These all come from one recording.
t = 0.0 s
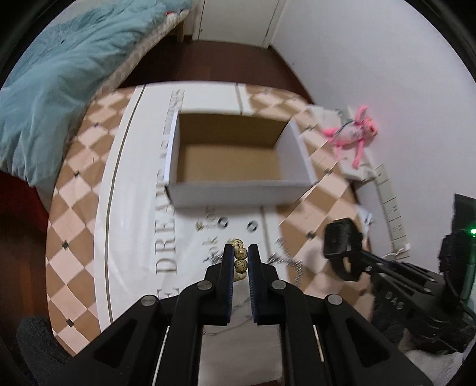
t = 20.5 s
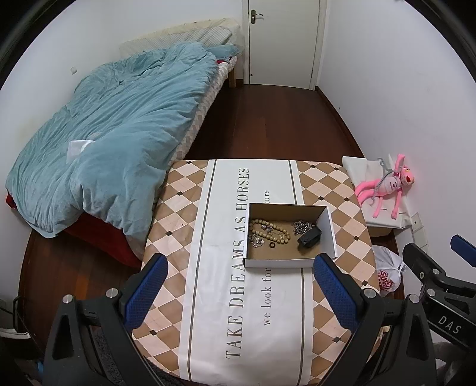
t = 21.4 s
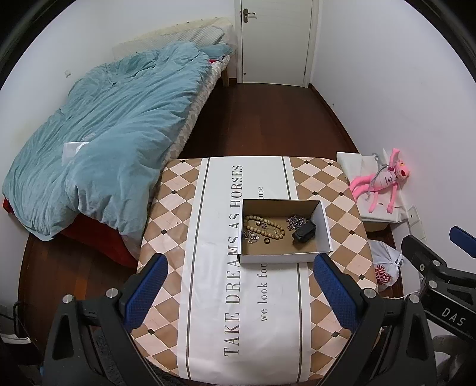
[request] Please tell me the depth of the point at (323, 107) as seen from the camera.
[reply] 1.658 m.
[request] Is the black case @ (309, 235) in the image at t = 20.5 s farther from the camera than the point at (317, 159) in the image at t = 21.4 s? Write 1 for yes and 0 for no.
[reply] 0
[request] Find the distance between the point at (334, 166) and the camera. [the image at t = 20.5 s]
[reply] 0.533 m.
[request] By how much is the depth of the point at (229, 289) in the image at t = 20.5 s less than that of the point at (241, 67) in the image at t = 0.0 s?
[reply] 0.934 m.
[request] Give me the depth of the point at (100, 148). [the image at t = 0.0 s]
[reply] 0.246 m.
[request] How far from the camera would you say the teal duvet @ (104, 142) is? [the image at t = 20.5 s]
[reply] 0.364 m.
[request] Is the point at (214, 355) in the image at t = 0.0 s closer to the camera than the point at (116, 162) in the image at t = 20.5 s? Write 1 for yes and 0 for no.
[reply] 1
